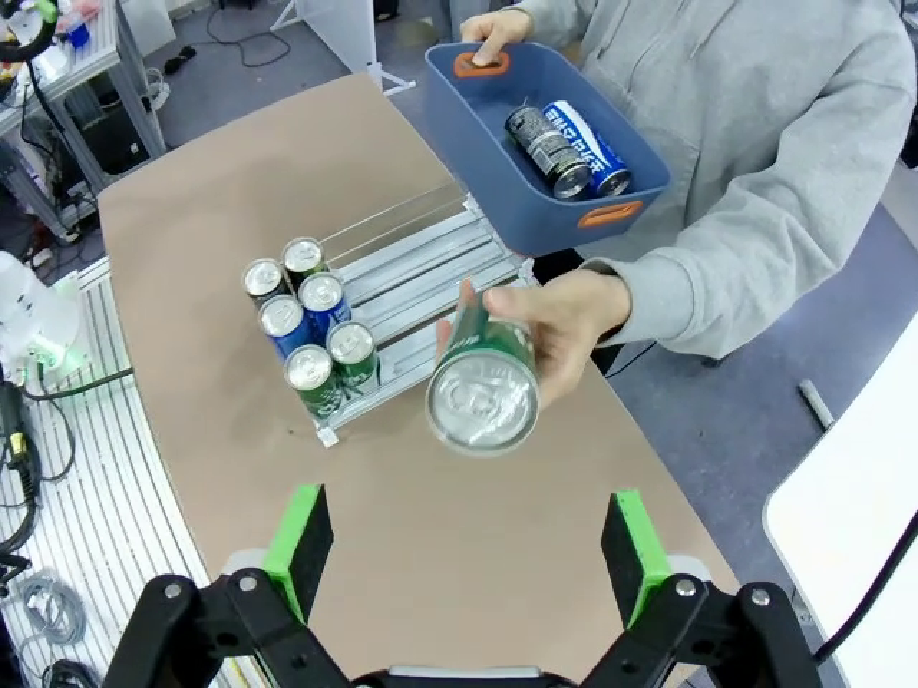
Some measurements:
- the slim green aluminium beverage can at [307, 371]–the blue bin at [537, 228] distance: 28.1 cm.
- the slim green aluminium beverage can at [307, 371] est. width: 4.5 cm.
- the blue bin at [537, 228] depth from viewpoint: 48.1 cm.
